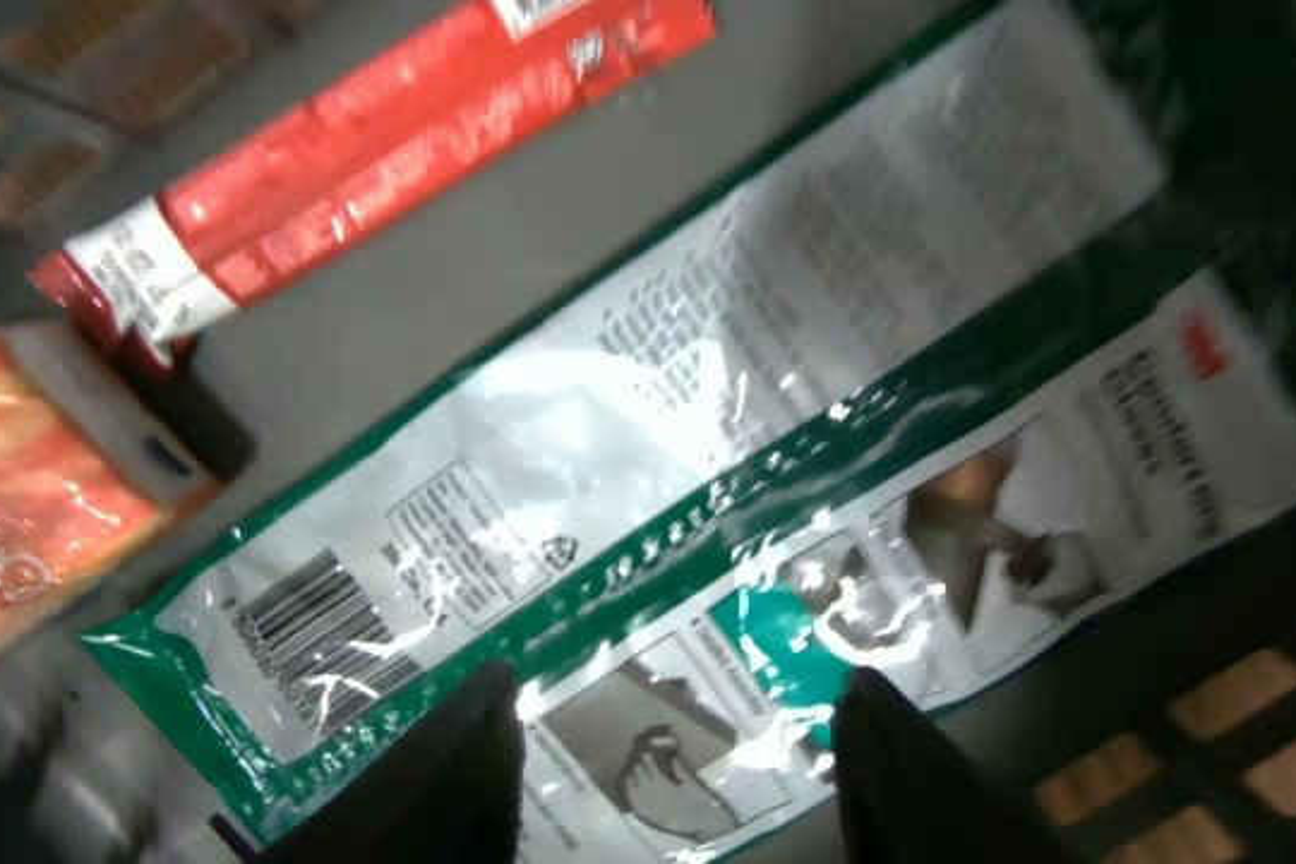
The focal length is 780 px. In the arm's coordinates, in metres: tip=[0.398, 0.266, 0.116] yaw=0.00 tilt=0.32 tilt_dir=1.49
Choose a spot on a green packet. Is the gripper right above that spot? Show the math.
Green packet: pixel (920, 349)
Where the gripper would land: (667, 532)
Error right in the picture ≈ 0.052 m
Error up in the picture ≈ 0.042 m
Picture right, in the arm's axes = (cos(yaw), sin(yaw)) = (cos(0.00), sin(0.00)) = (1.000, 0.000)
Picture up, in the arm's axes = (-sin(yaw), cos(yaw)) = (0.000, 1.000)
Move = error right * picture right + error up * picture up = 0.052 * (1.000, 0.000) + 0.042 * (0.000, 1.000) = (0.052, 0.042) m
New position = tip + move = (0.398, 0.266) + (0.052, 0.042) = (0.450, 0.308) m
Distance to move = sqrt(0.052^2 + 0.042^2) = 0.067 m
Lined up (within 0.02 m)? 0.067 >= 0.02, so no
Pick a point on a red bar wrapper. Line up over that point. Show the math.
Red bar wrapper: pixel (510, 63)
Where the gripper would land: (667, 532)
Error right in the picture ≈ -0.034 m
Error up in the picture ≈ 0.100 m
Picture right, in the arm's axes = (cos(yaw), sin(yaw)) = (cos(0.00), sin(0.00)) = (1.000, 0.000)
Picture up, in the arm's axes = (-sin(yaw), cos(yaw)) = (0.000, 1.000)
Move = error right * picture right + error up * picture up = -0.034 * (1.000, 0.000) + 0.100 * (0.000, 1.000) = (-0.034, 0.100) m
New position = tip + move = (0.398, 0.266) + (-0.034, 0.100) = (0.364, 0.366) m
Distance to move = sqrt((-0.034)^2 + 0.100^2) = 0.106 m
Lined up before moving (within 0.02 m)? 0.106 >= 0.02, so no
